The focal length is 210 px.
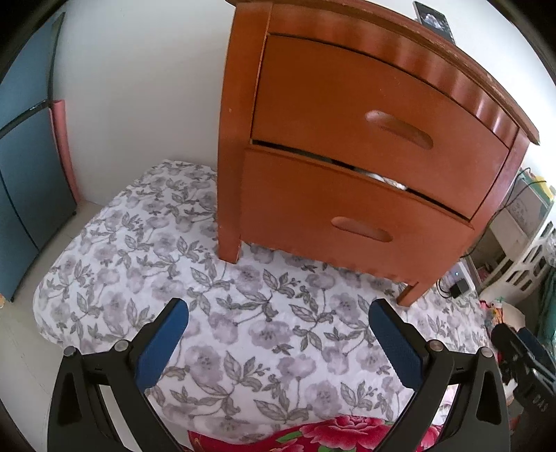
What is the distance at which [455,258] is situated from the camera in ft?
0.949

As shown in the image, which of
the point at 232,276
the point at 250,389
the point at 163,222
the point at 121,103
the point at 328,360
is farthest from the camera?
the point at 121,103

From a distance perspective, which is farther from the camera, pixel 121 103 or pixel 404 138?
pixel 121 103

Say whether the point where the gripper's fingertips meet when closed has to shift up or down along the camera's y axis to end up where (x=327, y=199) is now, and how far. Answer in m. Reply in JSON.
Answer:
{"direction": "up", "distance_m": 0.088}

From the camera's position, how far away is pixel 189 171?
2.243ft

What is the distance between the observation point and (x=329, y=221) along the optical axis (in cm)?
30.2

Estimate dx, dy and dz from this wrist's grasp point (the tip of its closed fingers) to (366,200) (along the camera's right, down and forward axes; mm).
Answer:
(118, -87, 133)

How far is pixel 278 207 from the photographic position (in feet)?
1.005

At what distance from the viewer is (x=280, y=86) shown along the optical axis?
0.691 ft

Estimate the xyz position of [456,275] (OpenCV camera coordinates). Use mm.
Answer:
(600, 121, 522)

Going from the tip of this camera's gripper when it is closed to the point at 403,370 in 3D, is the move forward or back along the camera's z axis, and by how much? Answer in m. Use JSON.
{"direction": "back", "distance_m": 0.065}

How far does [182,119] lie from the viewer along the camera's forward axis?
2.057ft

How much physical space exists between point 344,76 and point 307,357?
42.9 centimetres

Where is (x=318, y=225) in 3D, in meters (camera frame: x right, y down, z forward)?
(0.060, -0.020, 0.313)

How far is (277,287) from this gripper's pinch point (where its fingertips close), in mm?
310

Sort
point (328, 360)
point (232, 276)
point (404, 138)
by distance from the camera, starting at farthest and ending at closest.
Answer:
point (232, 276), point (328, 360), point (404, 138)

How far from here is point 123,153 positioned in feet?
2.495

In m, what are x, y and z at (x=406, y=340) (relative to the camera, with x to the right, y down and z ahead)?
(0.053, 0.042, 0.069)

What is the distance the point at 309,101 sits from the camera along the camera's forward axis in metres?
0.218

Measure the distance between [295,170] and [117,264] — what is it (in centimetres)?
43.6

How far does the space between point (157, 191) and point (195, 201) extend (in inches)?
5.80

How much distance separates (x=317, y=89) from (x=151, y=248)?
46.0 cm

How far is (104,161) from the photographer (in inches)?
31.90

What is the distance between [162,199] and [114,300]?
1.100ft

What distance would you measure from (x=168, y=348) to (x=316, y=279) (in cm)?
40.7

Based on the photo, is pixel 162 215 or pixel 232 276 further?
pixel 162 215

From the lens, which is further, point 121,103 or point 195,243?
point 121,103
